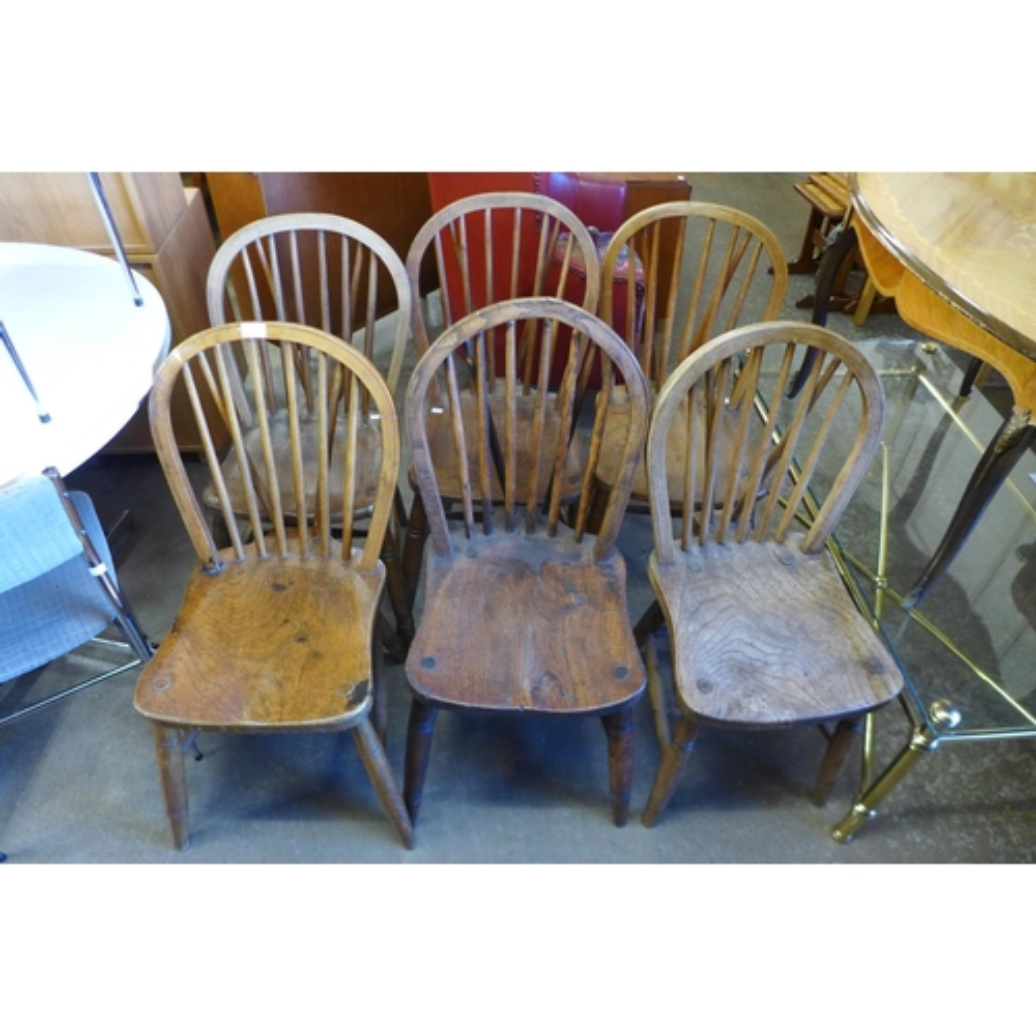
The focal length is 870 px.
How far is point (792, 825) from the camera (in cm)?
163.7
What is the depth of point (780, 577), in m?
1.532
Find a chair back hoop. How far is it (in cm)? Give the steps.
Pixel: (508, 429)
Opposite edges: (490, 533), (552, 299)
Apparent span = √((552 - 490)² + (533 - 299)²) = 242 px
Real span ≈ 42.4 cm
Depth = focal length · real span / apparent span = 870 · 42.4 / 242 = 152.4 cm
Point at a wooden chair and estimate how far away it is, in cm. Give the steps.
Pixel: (521, 548)
Opposite edges: (521, 303), (616, 821)
Apparent span = √((616 - 521)² + (821 - 303)²) = 527 px
Real span ≈ 89.6 cm
Depth = focal length · real span / apparent span = 870 · 89.6 / 527 = 147.9 cm
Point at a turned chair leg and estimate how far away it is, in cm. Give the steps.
Pixel: (382, 780)
Opposite edges: (359, 722), (411, 848)
Apparent span = √((411 - 359)² + (848 - 722)²) = 136 px
Real span ≈ 22.8 cm
Depth = focal length · real span / apparent span = 870 · 22.8 / 136 = 145.9 cm
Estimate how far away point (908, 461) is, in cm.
208.2
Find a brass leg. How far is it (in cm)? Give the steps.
Pixel: (898, 769)
Opposite edges: (836, 840), (952, 707)
Apparent span = √((952 - 836)² + (840 - 707)²) = 176 px
Real span ≈ 29.7 cm
Depth = focal length · real span / apparent span = 870 · 29.7 / 176 = 146.8 cm
